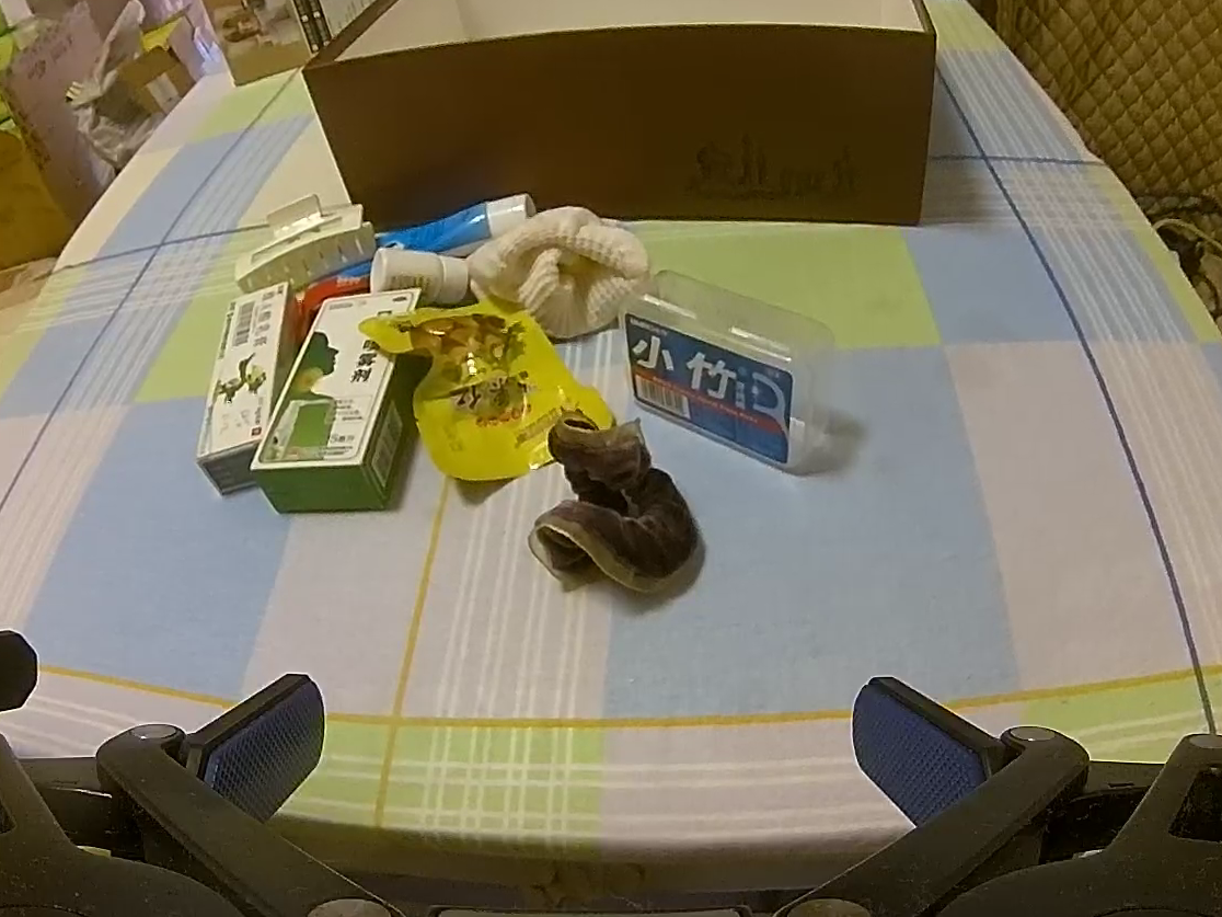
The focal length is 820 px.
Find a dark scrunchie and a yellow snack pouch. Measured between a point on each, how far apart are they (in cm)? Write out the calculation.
Dark scrunchie: at (617, 514), depth ≈ 28.3 cm
Yellow snack pouch: at (486, 398), depth ≈ 35.2 cm
Offset in the image plane ≈ 7.2 cm
Depth offset = 35.2 - 28.3 = 6.9 cm
Straight-line distance = √(offset in the image plane² + depth offset²) = √(7.2² + 6.9²) = 10.0 cm
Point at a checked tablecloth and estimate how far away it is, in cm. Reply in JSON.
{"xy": [972, 496], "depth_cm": 30.2}
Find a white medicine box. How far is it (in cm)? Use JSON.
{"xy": [245, 377], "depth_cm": 38.0}
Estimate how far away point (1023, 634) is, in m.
0.26
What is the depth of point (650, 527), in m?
0.29
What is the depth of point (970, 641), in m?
0.27
